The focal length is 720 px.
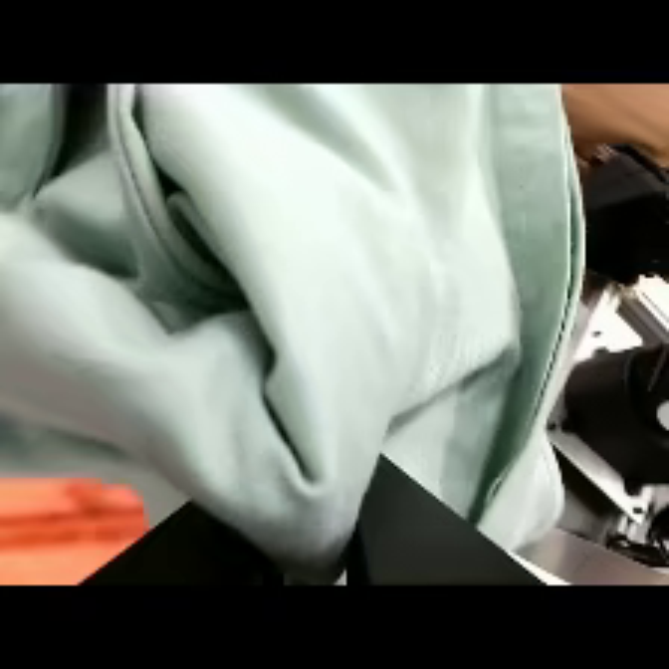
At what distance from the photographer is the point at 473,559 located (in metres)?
0.113

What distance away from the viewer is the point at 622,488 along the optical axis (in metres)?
0.687

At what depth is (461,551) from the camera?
115 millimetres

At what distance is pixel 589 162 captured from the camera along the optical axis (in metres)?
0.717

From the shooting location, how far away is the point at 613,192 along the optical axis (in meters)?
0.683

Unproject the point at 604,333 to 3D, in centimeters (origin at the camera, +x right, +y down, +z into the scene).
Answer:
(30.1, -1.4, 73.7)

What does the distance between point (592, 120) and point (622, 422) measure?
29.2 centimetres

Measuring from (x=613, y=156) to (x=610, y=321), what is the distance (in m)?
0.168

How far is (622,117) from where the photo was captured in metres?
0.700

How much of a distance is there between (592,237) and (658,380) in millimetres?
181

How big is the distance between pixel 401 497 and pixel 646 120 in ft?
2.311

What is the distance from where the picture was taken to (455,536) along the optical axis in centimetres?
12.0

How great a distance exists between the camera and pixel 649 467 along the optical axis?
25.73 inches

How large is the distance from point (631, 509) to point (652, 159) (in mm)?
348

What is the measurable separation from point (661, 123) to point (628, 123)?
0.040 metres

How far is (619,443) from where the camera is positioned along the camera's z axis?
654 millimetres

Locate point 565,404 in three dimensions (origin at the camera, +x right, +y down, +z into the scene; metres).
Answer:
(0.242, 0.056, 0.682)

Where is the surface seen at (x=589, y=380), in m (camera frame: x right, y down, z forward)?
(0.258, 0.032, 0.666)
